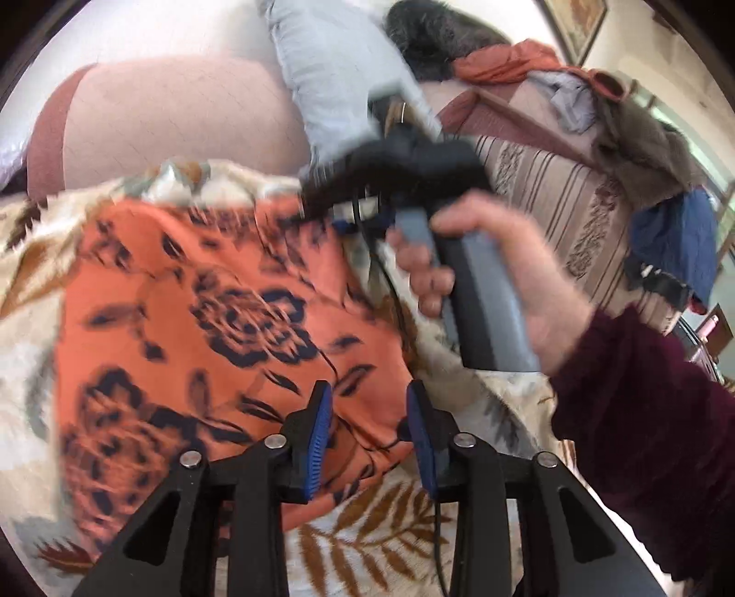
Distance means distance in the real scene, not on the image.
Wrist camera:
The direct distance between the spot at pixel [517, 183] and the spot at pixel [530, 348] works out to five hundred eighty-eight millimetres.
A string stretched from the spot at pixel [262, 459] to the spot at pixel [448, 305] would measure one hundred twenty-four millimetres.
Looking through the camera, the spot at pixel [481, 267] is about one hundred forty-one millimetres away.
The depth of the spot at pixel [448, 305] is one hundred fifty-five millimetres.
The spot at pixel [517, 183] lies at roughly five hundred forty millimetres from the camera.
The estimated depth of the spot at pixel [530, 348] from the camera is one hundred thirty-one millimetres.
